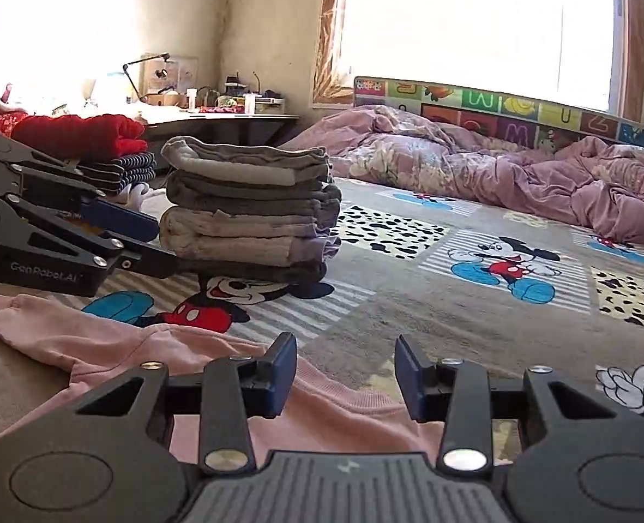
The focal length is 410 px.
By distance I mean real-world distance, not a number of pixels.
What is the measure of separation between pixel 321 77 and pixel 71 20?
130.8 cm

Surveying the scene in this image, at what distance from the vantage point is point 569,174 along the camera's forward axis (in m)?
1.23

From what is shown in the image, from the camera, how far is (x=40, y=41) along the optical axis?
4.238 feet

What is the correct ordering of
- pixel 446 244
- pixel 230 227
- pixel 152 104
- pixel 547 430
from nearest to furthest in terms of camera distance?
pixel 547 430
pixel 230 227
pixel 446 244
pixel 152 104

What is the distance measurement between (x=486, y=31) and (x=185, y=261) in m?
1.64

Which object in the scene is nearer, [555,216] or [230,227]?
[230,227]

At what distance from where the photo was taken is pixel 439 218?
100.1cm

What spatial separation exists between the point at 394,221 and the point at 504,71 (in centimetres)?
109.5

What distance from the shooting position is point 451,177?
1.33m

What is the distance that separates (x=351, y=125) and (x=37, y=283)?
5.307ft

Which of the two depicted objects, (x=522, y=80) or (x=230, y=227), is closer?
(x=230, y=227)

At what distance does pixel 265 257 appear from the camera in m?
0.55

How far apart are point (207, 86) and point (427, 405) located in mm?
2260

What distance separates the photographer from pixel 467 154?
139.2 centimetres

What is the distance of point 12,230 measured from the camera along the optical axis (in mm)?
137

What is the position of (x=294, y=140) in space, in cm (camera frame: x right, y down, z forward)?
(-12.7, -54.6, 179.3)

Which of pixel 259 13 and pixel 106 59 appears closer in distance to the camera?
pixel 106 59

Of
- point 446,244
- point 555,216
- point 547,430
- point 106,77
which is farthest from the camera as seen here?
point 106,77

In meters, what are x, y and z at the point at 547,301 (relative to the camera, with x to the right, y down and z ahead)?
(0.355, 0.066, 0.571)

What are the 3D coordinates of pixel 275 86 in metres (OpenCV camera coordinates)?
(-0.263, -0.953, 2.075)

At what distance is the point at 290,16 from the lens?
1.92 meters

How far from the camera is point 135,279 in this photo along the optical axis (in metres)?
0.53

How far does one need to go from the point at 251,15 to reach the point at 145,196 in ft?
6.09
